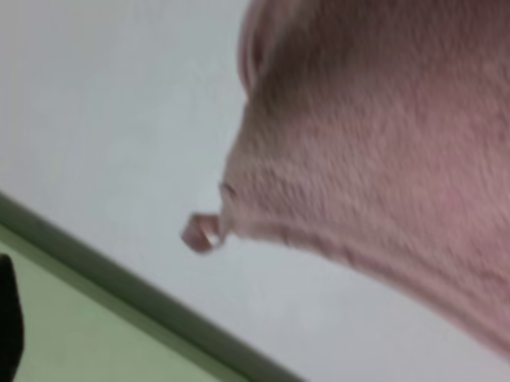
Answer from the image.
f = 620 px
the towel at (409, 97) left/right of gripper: Right
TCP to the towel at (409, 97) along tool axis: 3 in
